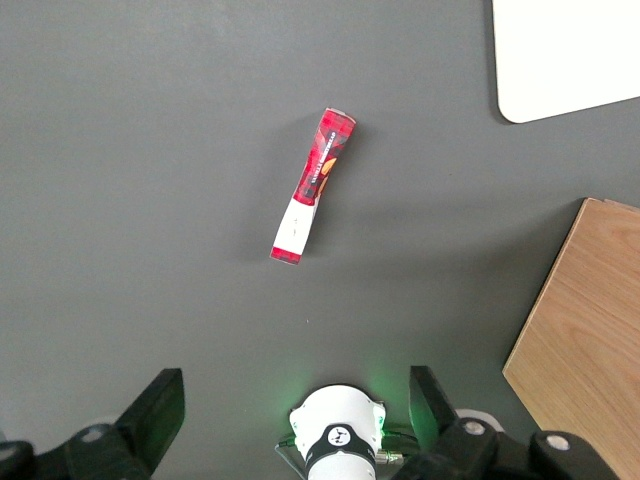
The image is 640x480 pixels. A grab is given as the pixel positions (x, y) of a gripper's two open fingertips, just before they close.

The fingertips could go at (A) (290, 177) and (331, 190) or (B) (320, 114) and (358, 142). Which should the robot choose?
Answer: A

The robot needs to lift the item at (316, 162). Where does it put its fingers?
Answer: [[290, 180], [328, 195]]

